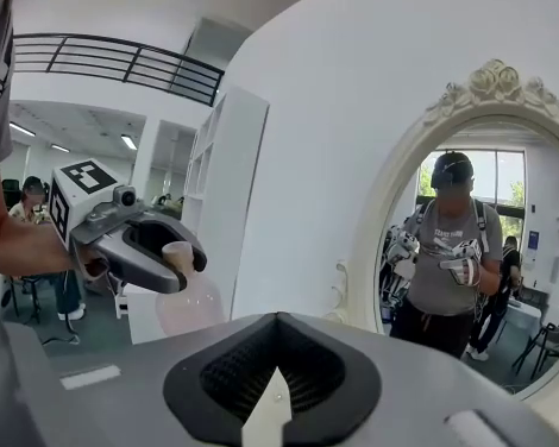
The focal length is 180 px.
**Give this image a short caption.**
Gripper, bottle and ornate mirror

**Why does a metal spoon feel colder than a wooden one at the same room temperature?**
Metal conducts heat away from your hand faster than wood does.

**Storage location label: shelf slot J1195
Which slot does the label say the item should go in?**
The label says it should go in shelf slot J1195.

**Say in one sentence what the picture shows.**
A person wearing hand-held grippers is working near a bottle and a grey surface, and is reflected in an ornate mirror on a white wall.

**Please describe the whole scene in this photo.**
A gripper marked with black and white square tags is near a translucent pinkish bottle beside a grey surface, with another dark gripper tip in the foreground. On the right, an ornate cream-framed mirror on a white wall reflects a person in a cap and grey T-shirt wearing gripper devices on their hands. In the background on the left, someone is seated in a bright room beneath a black railing.

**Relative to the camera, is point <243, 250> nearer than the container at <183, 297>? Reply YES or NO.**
NO

